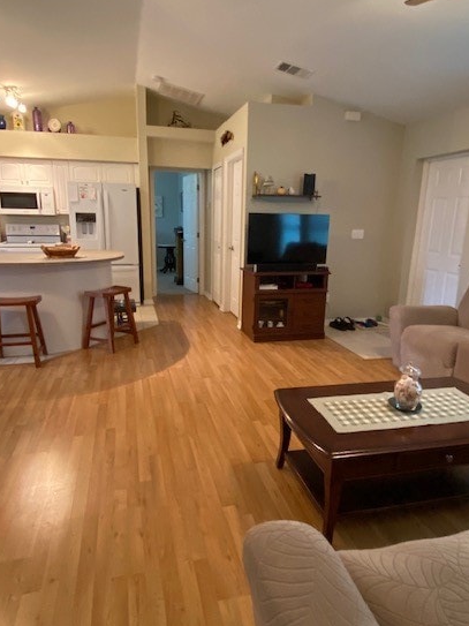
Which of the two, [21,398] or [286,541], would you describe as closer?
[286,541]

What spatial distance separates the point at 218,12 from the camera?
3337 mm

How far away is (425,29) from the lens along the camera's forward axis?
10.2 feet

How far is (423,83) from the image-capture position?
4.03 metres

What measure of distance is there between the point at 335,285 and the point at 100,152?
397cm

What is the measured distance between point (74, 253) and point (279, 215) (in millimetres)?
2251

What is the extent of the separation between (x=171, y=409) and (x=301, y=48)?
3.45m

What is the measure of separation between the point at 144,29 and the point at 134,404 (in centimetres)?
357

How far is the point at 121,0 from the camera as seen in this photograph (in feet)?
10.9

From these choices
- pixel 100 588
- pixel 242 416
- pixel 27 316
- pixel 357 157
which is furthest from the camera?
pixel 357 157

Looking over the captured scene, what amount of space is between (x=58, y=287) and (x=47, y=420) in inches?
63.4

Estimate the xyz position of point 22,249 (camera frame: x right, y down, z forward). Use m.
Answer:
(-3.13, -0.93, 5.79)

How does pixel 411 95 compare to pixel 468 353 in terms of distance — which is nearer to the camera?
pixel 468 353

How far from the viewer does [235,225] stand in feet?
17.1

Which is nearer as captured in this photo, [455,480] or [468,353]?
[455,480]

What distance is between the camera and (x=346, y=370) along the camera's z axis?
3692 millimetres

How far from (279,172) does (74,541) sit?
14.1 feet

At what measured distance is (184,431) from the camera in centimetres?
257

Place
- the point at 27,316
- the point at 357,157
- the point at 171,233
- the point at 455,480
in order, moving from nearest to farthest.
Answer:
1. the point at 455,480
2. the point at 27,316
3. the point at 357,157
4. the point at 171,233

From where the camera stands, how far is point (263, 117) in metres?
4.62

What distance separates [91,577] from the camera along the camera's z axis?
1502mm

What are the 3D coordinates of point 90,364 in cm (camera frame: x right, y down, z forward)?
(-134, 48, 366)

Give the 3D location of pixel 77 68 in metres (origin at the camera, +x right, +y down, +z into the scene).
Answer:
(-1.85, -2.87, 4.66)
